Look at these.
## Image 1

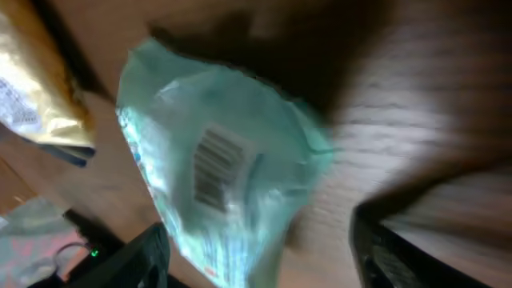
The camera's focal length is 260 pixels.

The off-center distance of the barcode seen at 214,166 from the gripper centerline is 10 mm to the left.
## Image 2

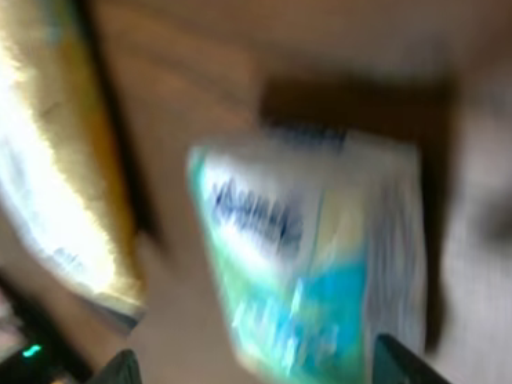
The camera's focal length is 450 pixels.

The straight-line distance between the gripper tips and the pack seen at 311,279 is 26 mm.
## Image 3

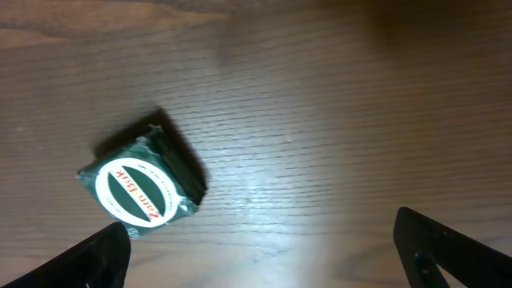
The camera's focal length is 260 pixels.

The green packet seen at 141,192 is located 109 mm from the end effector's fingertips.
